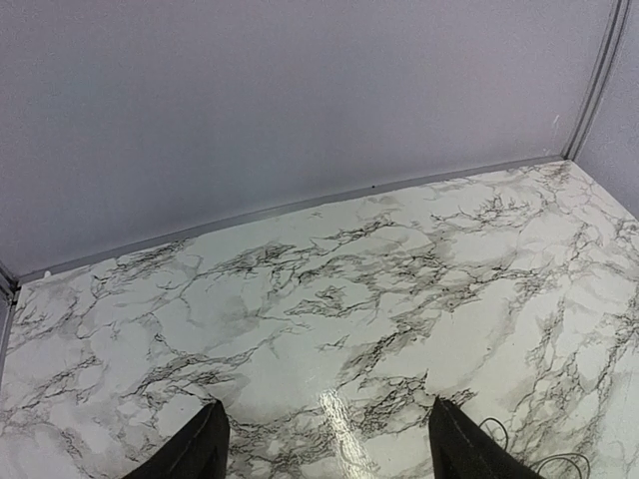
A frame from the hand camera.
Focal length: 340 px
Query: Report the depth value at the surface at (394, 132).
Result: 47.8 centimetres.
Query: Report the depth value at the surface at (439, 56).
Result: 40.4 centimetres.
Query: Report the depth value at the surface at (57, 262).
Result: 41.7 centimetres.
Query: Report the depth value at the surface at (216, 360).
Result: 32.2 centimetres.
Query: Report the depth value at the surface at (591, 90).
Result: 53.0 centimetres.
Query: Report the depth value at the surface at (544, 377).
Result: 29.7 centimetres.
